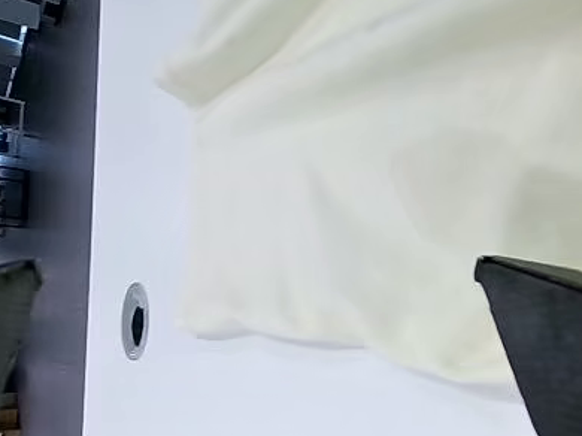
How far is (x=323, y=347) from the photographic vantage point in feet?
0.641

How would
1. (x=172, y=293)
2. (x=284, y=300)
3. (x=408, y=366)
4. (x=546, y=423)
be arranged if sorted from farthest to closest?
(x=172, y=293) → (x=284, y=300) → (x=408, y=366) → (x=546, y=423)

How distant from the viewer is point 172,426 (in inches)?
12.59

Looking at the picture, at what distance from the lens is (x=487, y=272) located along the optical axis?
0.292ft

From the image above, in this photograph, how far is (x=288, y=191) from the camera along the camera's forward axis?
0.782ft

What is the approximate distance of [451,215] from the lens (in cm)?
15.1

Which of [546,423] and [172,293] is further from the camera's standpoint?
[172,293]

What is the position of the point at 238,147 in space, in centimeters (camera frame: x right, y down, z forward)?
(-3.4, -4.5, 29.5)

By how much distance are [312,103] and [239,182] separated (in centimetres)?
7.8

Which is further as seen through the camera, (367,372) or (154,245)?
(154,245)

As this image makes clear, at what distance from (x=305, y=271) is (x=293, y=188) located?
0.149ft

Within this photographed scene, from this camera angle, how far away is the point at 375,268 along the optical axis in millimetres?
176

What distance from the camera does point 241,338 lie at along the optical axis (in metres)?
0.256

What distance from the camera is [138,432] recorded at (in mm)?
376

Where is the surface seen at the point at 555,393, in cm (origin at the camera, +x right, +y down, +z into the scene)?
(4.3, 2.9, 7.2)

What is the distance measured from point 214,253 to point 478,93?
199 millimetres

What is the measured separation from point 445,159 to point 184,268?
235 mm

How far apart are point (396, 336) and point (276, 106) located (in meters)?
0.154

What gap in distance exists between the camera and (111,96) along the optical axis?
1.873 feet

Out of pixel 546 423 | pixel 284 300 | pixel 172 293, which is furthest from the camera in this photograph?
pixel 172 293

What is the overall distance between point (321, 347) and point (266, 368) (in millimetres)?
49

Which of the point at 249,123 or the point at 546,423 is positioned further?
the point at 249,123

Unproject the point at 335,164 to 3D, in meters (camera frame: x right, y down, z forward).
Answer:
(0.020, -0.024, 0.209)
